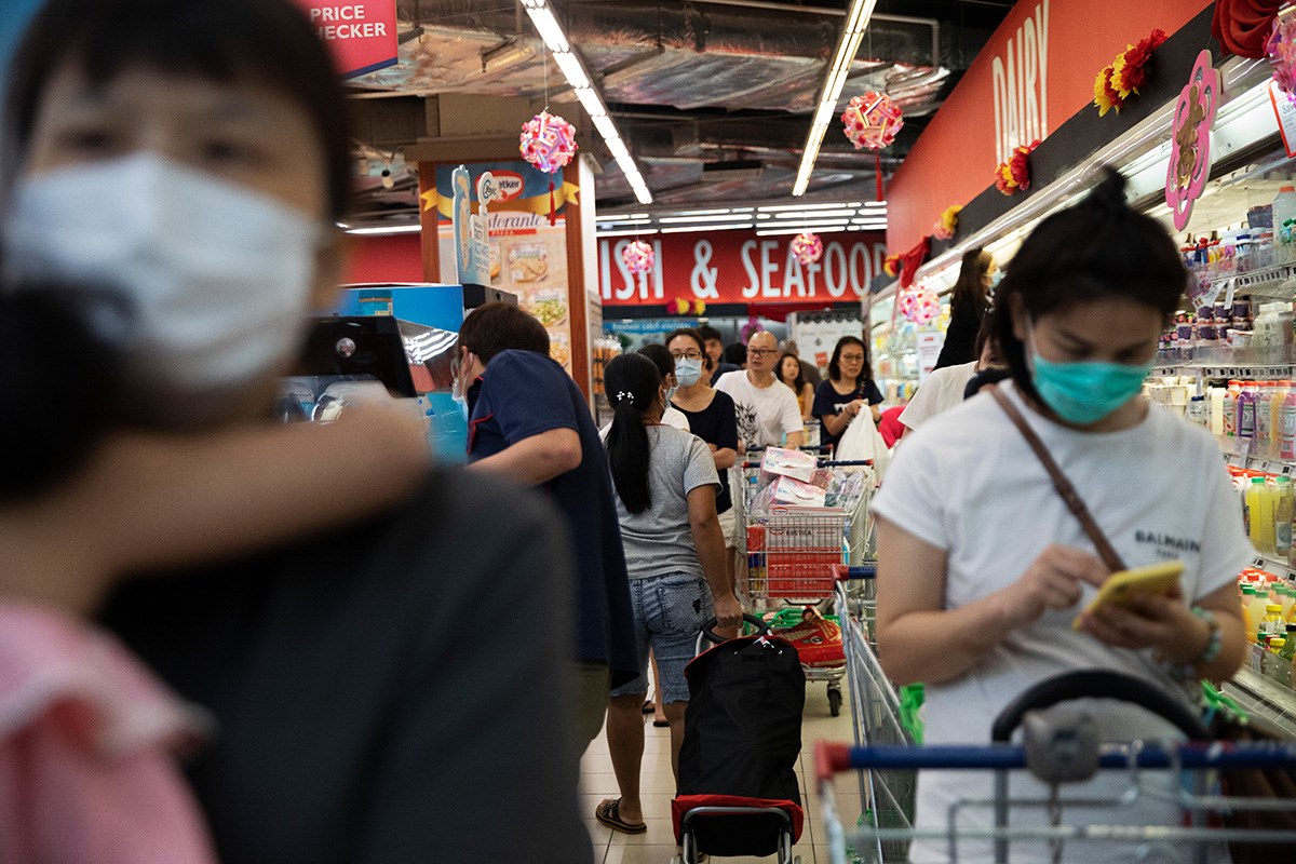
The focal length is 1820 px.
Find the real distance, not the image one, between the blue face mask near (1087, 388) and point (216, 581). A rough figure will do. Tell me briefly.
Close to 4 ft.
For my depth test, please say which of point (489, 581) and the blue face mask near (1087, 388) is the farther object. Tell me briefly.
That's the blue face mask near (1087, 388).
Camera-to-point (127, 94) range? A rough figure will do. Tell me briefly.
Depth: 7 ft.
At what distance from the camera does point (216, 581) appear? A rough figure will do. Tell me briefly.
Approximately 7 ft.
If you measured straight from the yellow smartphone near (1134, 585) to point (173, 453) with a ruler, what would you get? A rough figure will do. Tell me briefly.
It comes to 4 ft.
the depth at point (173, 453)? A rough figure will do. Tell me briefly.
Its depth is about 7 ft.
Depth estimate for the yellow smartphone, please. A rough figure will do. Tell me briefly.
Estimated at 8 ft.
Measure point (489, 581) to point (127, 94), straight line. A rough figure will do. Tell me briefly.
Approximately 2 ft.
